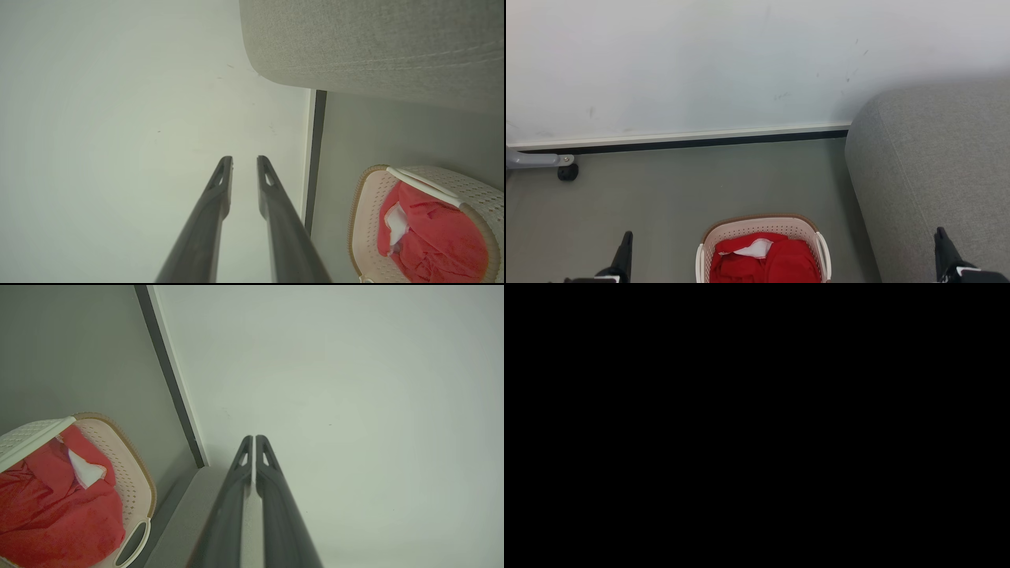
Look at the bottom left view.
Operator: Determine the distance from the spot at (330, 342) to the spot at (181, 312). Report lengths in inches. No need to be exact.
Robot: Around 17 inches, point to point.
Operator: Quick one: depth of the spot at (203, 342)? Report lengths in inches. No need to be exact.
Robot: Roughly 23 inches from the viewpoint.
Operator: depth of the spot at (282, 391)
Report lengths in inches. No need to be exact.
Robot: The spot at (282, 391) sits about 25 inches away.
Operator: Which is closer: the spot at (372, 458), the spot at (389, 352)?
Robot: The closer one is the spot at (389, 352).
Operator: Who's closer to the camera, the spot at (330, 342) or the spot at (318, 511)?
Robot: The spot at (330, 342) is in front.
